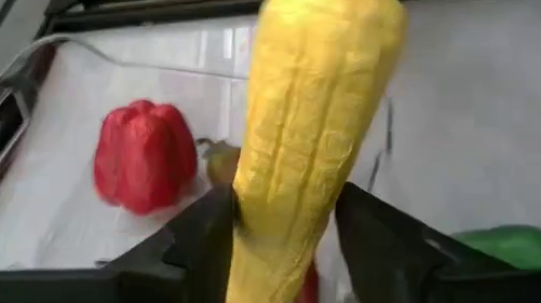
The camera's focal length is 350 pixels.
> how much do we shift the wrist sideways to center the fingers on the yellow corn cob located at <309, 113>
Right 3 millimeters.
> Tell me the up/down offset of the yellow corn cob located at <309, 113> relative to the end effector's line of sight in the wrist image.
Up 33 millimeters.
